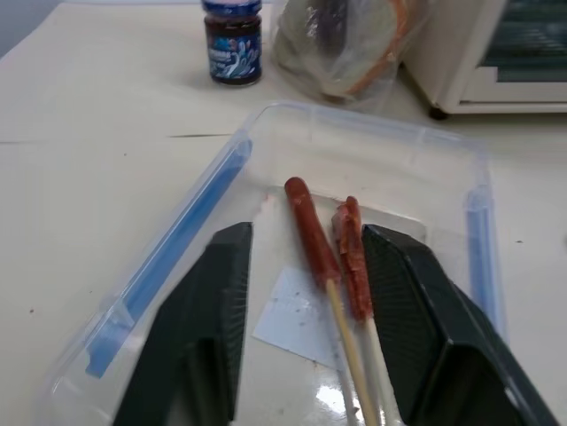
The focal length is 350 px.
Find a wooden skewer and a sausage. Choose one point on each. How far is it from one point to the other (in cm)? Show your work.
Wooden skewer: pixel (367, 407), depth ≈ 15.8 cm
Sausage: pixel (325, 270), depth ≈ 20.2 cm
Gap across the image ≈ 5.8 cm
Depth gap = 20.2 − 15.8 = 4.4 cm
Straight-line distance = √(gap across the image² + depth gap²) = √(5.8² + 4.4²) = 7.3 cm
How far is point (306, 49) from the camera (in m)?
0.374
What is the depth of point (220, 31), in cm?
34.7
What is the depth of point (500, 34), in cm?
27.0
